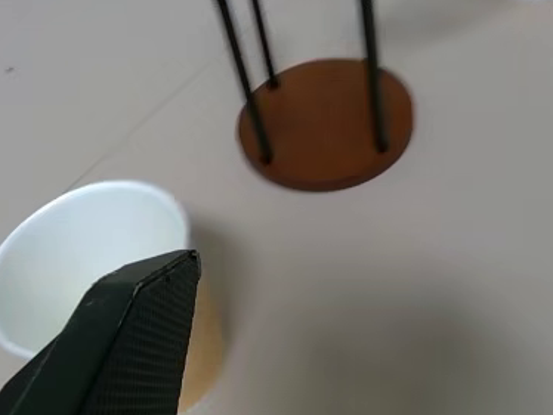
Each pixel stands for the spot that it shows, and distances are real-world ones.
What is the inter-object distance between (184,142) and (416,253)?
0.165m

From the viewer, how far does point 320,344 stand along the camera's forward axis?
0.260 meters

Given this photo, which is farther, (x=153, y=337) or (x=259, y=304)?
(x=259, y=304)

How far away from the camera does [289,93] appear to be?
14.25 inches

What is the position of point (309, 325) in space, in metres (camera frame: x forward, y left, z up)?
(0.267, -0.015, -0.055)

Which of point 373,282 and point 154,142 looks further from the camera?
point 154,142

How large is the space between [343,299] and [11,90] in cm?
31.9

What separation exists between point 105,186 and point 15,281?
49mm

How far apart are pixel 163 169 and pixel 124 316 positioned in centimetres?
28.9

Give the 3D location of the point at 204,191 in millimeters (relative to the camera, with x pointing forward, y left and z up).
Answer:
(336, 40, 9)

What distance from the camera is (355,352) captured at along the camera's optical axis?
0.828ft

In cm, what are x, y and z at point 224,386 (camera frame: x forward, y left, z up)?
(25.9, 2.3, -8.0)

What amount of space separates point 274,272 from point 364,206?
5.9 centimetres

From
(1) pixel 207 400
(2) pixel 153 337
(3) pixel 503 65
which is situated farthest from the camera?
(3) pixel 503 65

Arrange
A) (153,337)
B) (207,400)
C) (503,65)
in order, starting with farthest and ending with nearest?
(503,65) > (207,400) > (153,337)

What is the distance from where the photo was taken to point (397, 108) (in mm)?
334

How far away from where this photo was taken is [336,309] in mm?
268

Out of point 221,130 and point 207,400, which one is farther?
point 221,130

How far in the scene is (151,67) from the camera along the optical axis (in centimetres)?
42.3

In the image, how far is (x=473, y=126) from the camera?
318 mm

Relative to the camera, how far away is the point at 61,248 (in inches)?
9.48

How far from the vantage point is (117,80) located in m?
0.425

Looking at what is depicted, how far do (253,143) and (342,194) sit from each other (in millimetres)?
65
